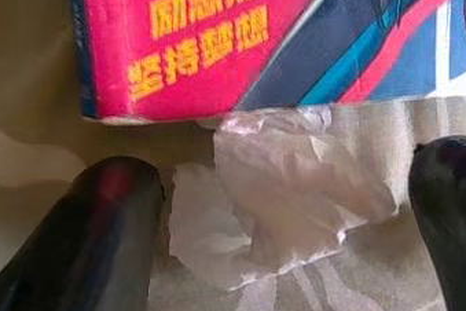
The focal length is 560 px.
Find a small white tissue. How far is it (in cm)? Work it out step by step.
Pixel: (263, 150)
Edges: (174, 255), (344, 145)
Span in pixels = √((344 - 174)² + (255 - 145)²) = 202 px
Physical span ≈ 4.0 cm
Depth = focal length · physical span / span in pixels = 560 · 4.0 / 202 = 11.1 cm
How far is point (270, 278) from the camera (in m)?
0.12
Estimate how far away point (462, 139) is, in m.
0.10
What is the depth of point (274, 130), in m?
0.10
